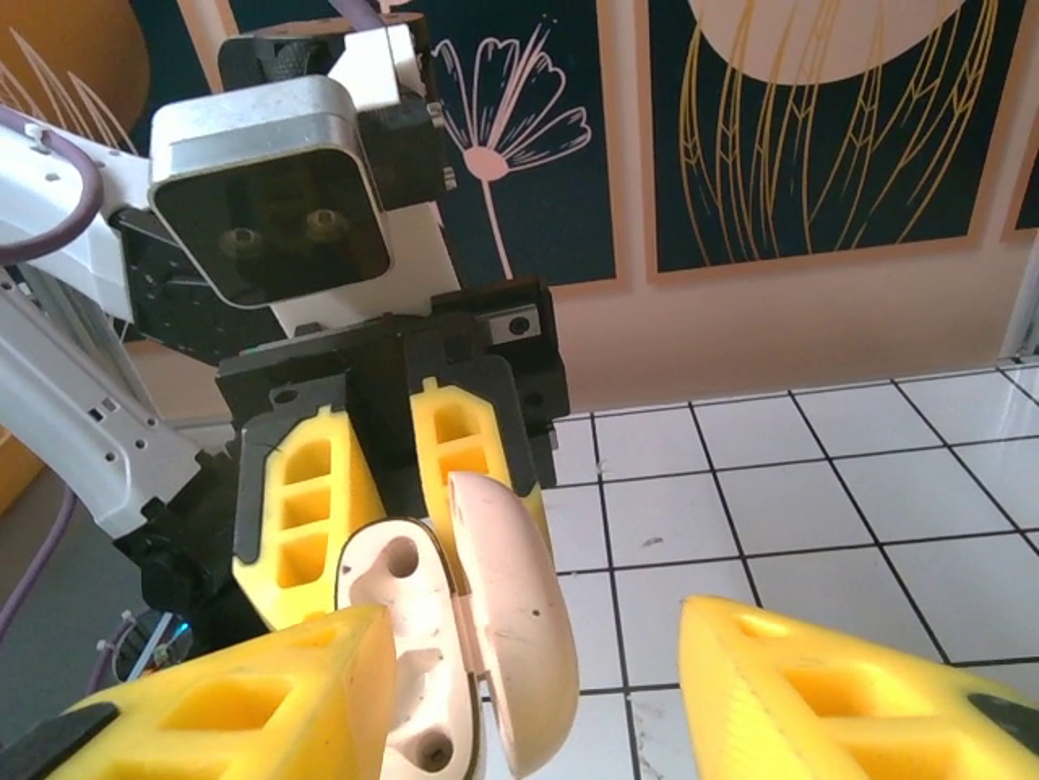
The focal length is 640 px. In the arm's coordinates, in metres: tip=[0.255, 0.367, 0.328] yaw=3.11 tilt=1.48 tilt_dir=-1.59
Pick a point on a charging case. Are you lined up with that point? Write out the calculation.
Charging case: at (504, 634)
Where the gripper would land if it went straight down: (541, 685)
Error right in the picture ≈ -0.005 m
Error up in the picture ≈ 0.005 m
Picture right, in the arm's axes = (cos(yaw), sin(yaw)) = (cos(3.11), sin(3.11)) = (-1.000, 0.032)
Picture up, in the arm's axes = (-sin(yaw), cos(yaw)) = (-0.032, -1.000)
Move = error right × picture right + error up × picture up = -0.005 × (-1.000, 0.032) + 0.005 × (-0.032, -1.000) = (0.005, -0.005) m
New position = tip + move = (0.255, 0.367) + (0.005, -0.005) = (0.260, 0.362) m
Distance to move = √(0.005² + (-0.005)²) = 0.007 m
Lined up (within 0.02 m)? 0.007 < 0.02, so yes
